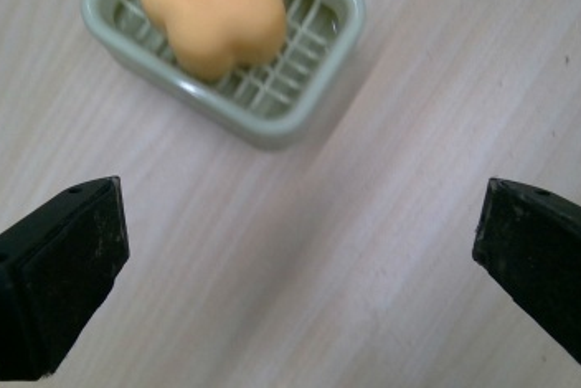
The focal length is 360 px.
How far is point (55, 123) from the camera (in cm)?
19.6
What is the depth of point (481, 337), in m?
0.184
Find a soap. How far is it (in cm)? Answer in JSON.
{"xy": [215, 23], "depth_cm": 14.0}
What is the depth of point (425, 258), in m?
0.187
